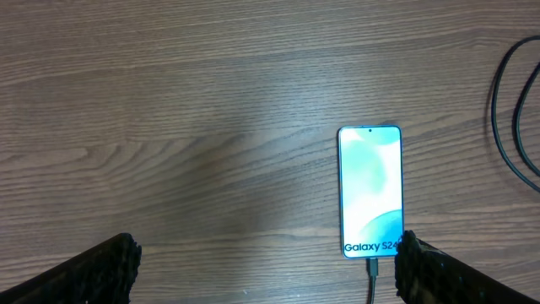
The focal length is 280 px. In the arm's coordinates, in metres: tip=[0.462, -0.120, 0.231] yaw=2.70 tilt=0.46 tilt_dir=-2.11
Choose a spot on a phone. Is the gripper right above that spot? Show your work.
Phone: at (368, 143)
Going straight down, the gripper lands at: (260, 181)
Error right in the image ≈ 0.127 m
Error up in the image ≈ 0.047 m
Image right, in the arm's axes = (cos(yaw), sin(yaw)) = (cos(2.70), sin(2.70)) = (-0.904, 0.427)
Image up, in the arm's axes = (-sin(yaw), cos(yaw)) = (-0.427, -0.904)
Move = error right · image right + error up · image up = 0.127 · (-0.904, 0.427) + 0.047 · (-0.427, -0.904) = (-0.135, 0.012) m
Target = tip + move = (0.462, -0.120) + (-0.135, 0.012) = (0.327, -0.108) m
Length of the move = √((-0.135)² + 0.012²) = 0.136 m
Lined up (within 0.02 m)? 0.136 ≥ 0.02, so no
